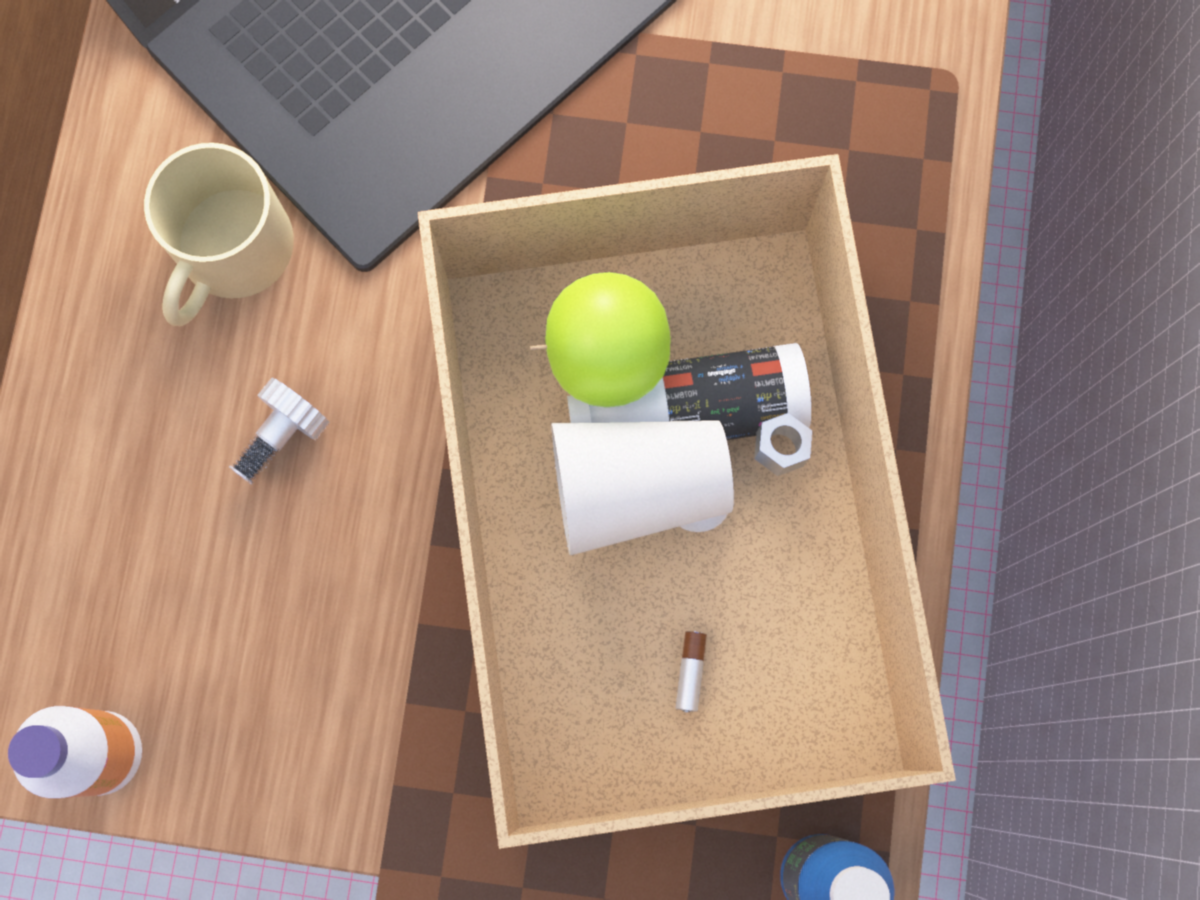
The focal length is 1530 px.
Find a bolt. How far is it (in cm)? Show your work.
Pixel: (279, 427)
Edge pixels: (240, 475), (302, 398)
Size in the image = √((302 - 240)² + (475 - 398)²) = 99 px
True size ≈ 6.6 cm
Depth = focal length · true size / size in the image = 1530 · 6.6 / 99 = 102.0 cm
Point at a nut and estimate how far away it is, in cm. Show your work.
Pixel: (790, 431)
Edge pixels: (759, 427), (806, 462)
Size in the image = √((806 - 759)² + (462 - 427)²) = 59 px
True size ≈ 3.7 cm
Depth = focal length · true size / size in the image = 1530 · 3.7 / 59 = 95.9 cm
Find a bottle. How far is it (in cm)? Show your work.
Pixel: (75, 752)
Edge pixels: (75, 708), (75, 796)
Size in the image = 796 - 708 = 88 px
True size ≈ 5.1 cm
Depth = focal length · true size / size in the image = 1530 · 5.1 / 88 = 88.7 cm
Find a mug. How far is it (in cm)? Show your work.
Pixel: (214, 221)
Edge pixels: (176, 152), (239, 297)
Size in the image = √((239 - 176)² + (297 - 152)²) = 158 px
True size ≈ 10.4 cm
Depth = focal length · true size / size in the image = 1530 · 10.4 / 158 = 100.7 cm
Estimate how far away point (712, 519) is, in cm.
97.8
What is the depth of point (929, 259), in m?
1.051
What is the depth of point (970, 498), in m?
1.879
